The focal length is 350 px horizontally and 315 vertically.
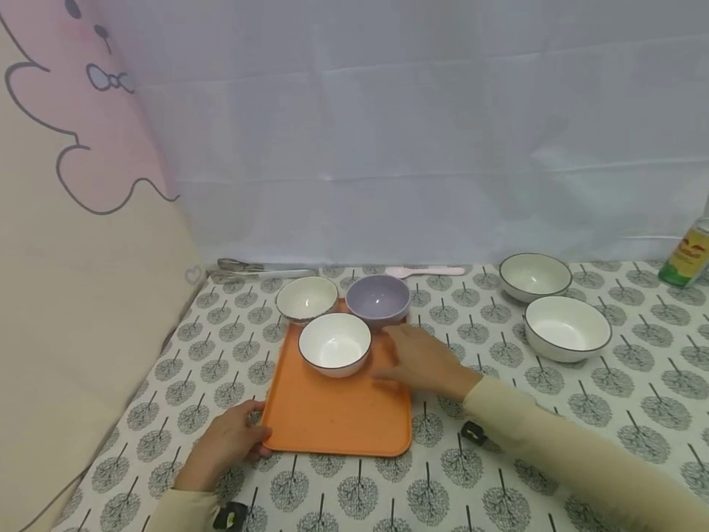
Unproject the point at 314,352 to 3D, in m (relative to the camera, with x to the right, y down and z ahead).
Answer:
(-0.067, 0.160, 0.589)

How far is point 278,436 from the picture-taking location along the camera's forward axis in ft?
1.628

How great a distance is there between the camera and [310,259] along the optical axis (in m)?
0.776

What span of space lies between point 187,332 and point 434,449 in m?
0.493

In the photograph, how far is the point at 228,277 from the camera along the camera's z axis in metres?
0.777

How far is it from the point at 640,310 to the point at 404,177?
46.0 centimetres

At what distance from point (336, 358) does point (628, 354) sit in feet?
1.449

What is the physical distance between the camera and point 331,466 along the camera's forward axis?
465mm

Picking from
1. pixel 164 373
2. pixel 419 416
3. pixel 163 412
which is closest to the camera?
pixel 419 416

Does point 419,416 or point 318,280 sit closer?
point 419,416

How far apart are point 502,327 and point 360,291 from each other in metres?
0.247

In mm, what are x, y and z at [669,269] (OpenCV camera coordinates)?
(533, 8, 617)

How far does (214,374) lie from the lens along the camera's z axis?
0.594 metres

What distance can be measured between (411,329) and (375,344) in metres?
0.113

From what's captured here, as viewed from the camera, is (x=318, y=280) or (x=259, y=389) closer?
(x=259, y=389)

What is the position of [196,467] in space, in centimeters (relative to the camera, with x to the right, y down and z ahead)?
(-17.6, 24.8, 38.6)

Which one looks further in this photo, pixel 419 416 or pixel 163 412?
pixel 163 412

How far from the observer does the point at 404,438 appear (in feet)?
1.557

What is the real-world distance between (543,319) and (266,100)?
59.3cm

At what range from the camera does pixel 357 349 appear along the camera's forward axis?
0.597 m

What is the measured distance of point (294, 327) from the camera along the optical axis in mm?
632

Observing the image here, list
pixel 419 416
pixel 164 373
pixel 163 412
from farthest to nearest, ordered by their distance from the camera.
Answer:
pixel 164 373, pixel 163 412, pixel 419 416

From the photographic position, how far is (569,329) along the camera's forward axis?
1.775ft
